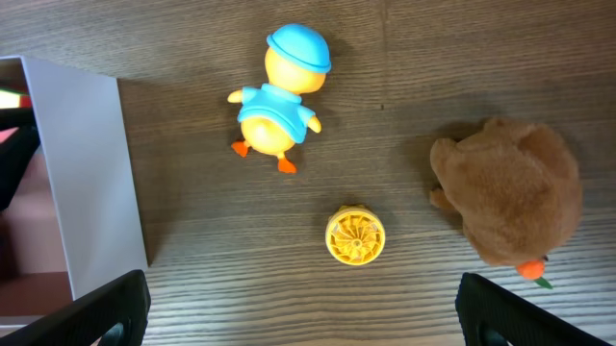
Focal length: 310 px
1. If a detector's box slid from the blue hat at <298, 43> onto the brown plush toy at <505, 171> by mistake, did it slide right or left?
right
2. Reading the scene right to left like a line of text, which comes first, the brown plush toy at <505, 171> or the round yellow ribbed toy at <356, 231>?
the brown plush toy
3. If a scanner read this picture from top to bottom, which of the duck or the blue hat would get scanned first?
the blue hat
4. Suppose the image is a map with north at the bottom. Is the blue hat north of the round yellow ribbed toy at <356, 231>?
no
